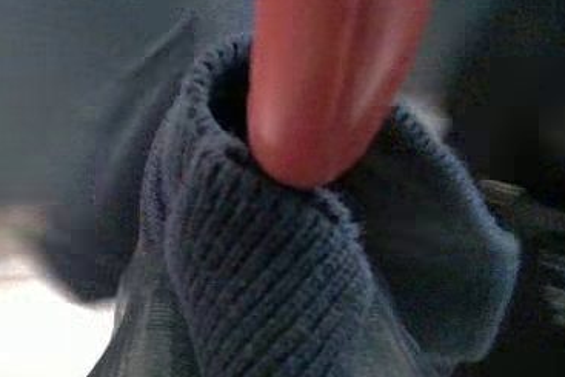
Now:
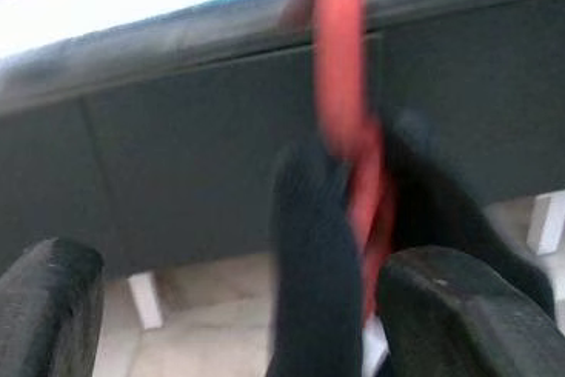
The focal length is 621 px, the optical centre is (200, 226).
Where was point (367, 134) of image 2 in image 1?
moved
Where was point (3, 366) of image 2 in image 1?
on the gripper
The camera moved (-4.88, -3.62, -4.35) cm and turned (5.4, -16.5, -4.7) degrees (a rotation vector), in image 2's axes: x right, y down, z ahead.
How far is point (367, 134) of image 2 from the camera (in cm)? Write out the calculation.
Match in image 1: it moved, so can't triangulate
Estimated depth ≈ 11.5 cm
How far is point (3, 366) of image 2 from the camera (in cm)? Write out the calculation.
Match in image 1: it moves with the camera, so can't triangulate
Estimated depth ≈ 6.3 cm
